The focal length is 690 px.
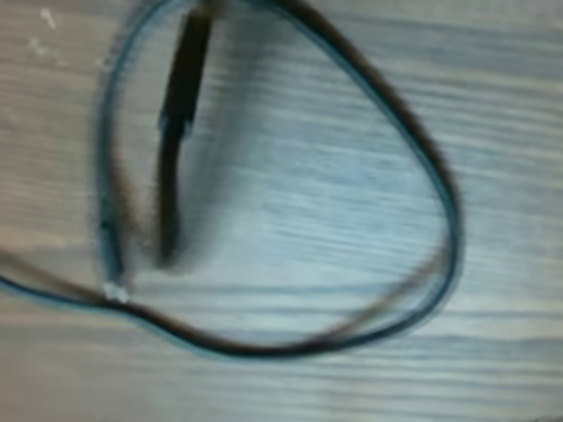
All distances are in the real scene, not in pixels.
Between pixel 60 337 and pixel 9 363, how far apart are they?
3.2 centimetres

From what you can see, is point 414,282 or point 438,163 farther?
point 414,282

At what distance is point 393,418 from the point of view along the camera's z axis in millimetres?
276

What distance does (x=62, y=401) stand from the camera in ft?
1.002

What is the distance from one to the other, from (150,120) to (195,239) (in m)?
0.046

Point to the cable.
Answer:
(448, 241)

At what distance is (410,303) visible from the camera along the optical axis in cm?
24.3

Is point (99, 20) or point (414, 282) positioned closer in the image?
point (99, 20)

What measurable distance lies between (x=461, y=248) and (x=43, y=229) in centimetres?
14.7

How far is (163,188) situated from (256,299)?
0.054 meters

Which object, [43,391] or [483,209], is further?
[43,391]

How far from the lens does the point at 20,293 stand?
27.3 cm

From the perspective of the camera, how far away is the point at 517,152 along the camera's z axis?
20.4 centimetres

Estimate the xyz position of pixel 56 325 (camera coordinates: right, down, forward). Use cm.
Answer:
(-8.9, 4.5, 28.0)

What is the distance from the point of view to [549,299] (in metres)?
0.231

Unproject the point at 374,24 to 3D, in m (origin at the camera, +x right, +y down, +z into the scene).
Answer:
(0.026, -0.052, 0.192)

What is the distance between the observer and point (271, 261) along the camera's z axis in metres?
0.243

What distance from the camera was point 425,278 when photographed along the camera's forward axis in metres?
0.236
